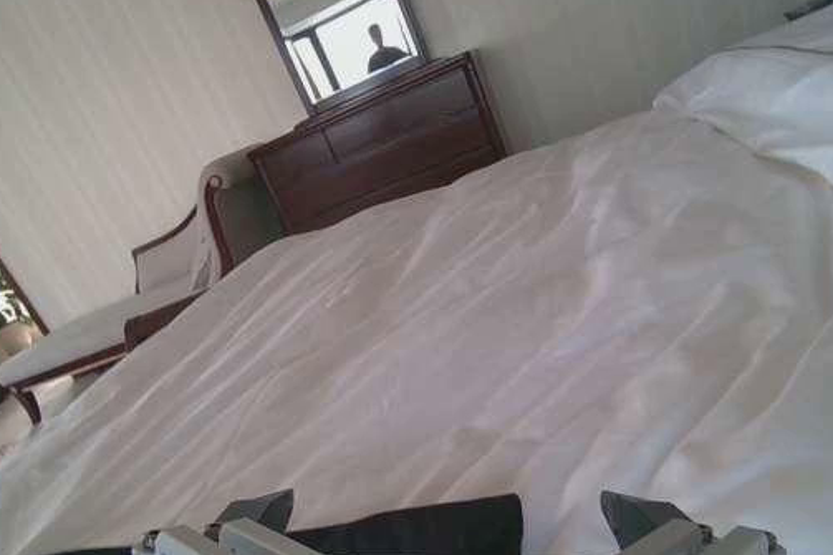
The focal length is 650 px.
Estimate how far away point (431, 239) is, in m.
1.093
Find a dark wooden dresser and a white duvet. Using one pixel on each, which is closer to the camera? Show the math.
Dark wooden dresser: at (423, 130), depth ≈ 297.4 cm
White duvet: at (648, 308), depth ≈ 56.3 cm
Comparison: 56.3 < 297.4
Closer: white duvet
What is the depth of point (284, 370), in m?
0.785
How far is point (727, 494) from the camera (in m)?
0.337
